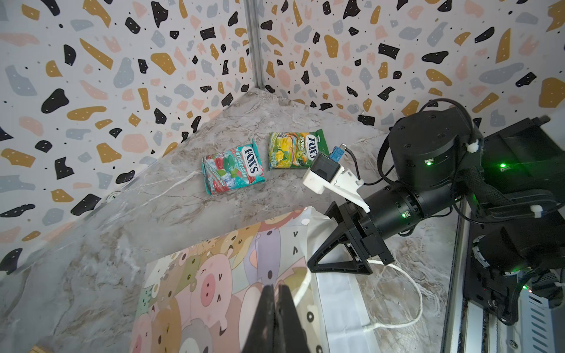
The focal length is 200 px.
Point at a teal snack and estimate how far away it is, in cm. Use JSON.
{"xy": [232, 169], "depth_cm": 48.3}
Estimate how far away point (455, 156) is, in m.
0.189
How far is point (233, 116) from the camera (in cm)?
66.3
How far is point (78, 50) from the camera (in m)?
0.369
